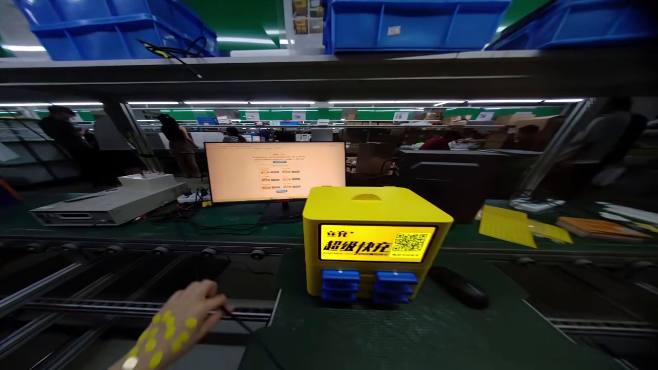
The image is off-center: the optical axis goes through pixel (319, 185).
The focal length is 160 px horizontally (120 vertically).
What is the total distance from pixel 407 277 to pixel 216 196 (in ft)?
2.260

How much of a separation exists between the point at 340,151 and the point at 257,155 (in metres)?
0.330

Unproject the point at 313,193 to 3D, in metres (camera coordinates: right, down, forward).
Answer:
(-0.013, 0.023, 0.359)

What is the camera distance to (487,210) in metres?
0.778

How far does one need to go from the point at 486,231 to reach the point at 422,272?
0.553m

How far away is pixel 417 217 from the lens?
254 millimetres

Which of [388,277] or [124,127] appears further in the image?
[124,127]

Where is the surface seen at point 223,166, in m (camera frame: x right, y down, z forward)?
(-0.367, -0.102, 0.629)

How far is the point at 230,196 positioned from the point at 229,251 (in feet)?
0.863

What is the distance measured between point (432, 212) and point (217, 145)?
70.8 centimetres

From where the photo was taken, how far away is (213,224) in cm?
64.2

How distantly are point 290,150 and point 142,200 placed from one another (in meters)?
0.688

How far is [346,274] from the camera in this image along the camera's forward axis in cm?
30.4

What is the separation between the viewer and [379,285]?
12.14 inches

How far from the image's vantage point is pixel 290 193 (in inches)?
26.42

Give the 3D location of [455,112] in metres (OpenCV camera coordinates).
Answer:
(2.793, -2.004, 3.336)

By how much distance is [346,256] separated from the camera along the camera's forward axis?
28.9 cm

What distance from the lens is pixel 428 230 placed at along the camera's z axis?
25.5cm

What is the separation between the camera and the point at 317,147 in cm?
65.8
